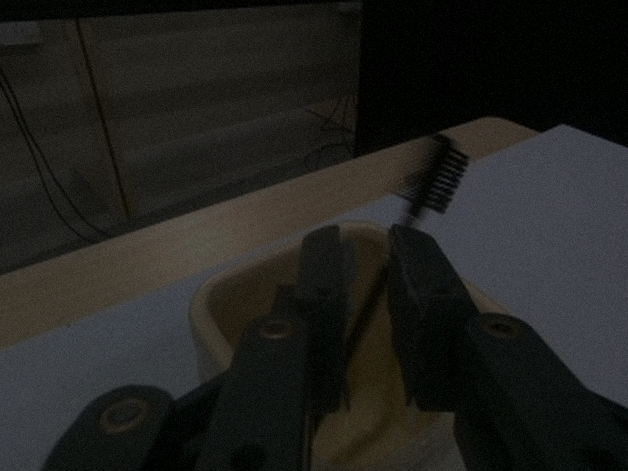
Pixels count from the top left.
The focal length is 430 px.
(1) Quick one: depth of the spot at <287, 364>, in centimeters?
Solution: 6.4 cm
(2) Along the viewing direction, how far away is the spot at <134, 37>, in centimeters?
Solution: 120.3 cm
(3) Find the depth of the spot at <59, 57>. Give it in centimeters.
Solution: 110.1 cm
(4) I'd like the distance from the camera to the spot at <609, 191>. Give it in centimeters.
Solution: 41.4 cm
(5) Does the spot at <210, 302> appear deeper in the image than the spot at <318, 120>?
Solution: Nope
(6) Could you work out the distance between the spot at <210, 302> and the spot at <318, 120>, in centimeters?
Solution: 191.6 cm
